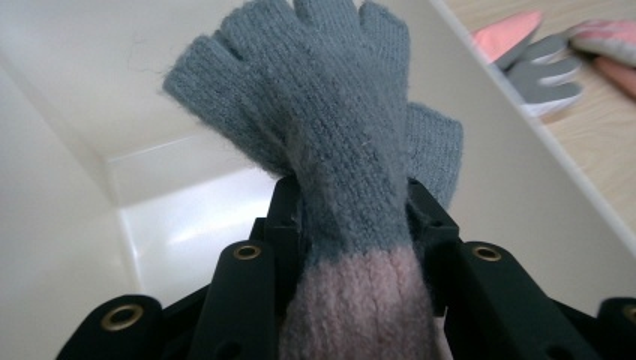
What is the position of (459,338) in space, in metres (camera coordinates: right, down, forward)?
(0.030, 0.033, 0.068)

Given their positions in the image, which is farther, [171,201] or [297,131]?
[171,201]

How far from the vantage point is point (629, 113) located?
371 mm

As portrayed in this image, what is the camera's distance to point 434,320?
0.073m

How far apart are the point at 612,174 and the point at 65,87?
0.478 m

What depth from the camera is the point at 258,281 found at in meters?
0.062

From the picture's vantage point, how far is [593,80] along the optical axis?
15.23 inches

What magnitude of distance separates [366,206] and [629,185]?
388 mm

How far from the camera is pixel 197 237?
0.241m

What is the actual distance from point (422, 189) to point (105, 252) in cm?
21.3

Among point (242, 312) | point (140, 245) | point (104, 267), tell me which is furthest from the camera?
point (140, 245)

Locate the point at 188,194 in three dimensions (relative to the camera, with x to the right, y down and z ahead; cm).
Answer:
(-10.0, 1.2, 25.4)

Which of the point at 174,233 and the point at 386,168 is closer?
the point at 386,168

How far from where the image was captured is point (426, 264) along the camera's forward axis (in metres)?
0.077

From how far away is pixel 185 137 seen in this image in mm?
273

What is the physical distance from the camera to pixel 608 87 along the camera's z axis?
38.4 centimetres

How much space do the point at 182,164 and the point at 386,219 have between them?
0.740ft

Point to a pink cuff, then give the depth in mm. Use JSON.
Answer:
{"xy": [360, 306], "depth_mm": 69}
